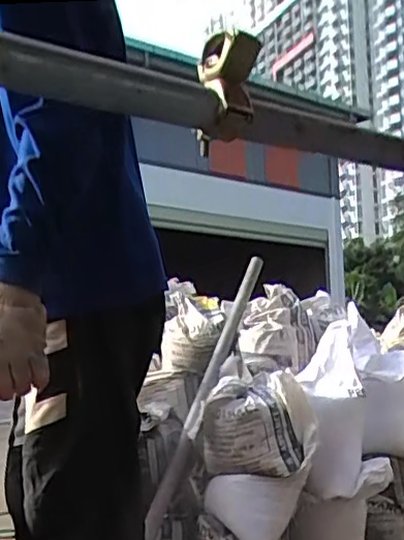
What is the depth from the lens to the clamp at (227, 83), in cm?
70.4
